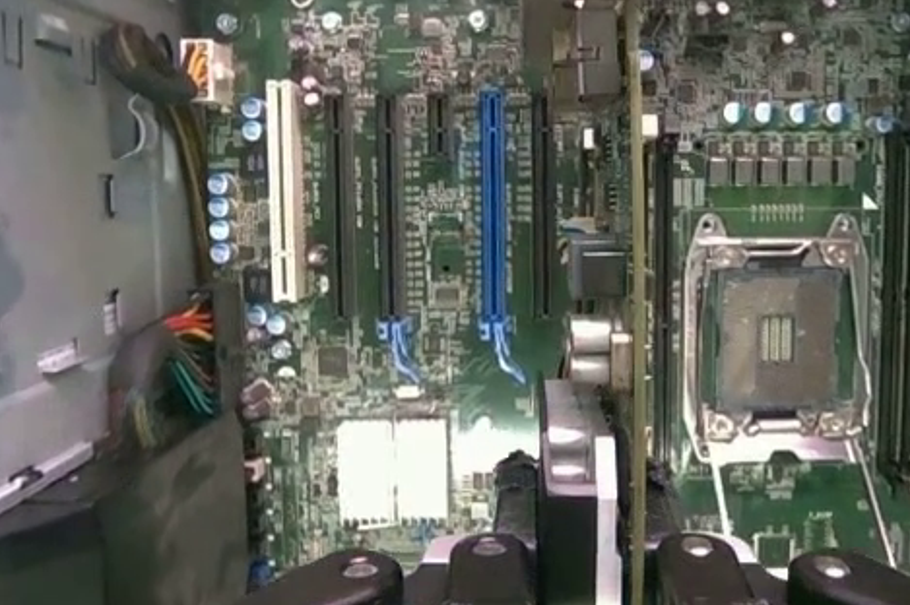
For my lab report, what is the width of the square processor socket near (769, 338)? Around 5.4 cm across.
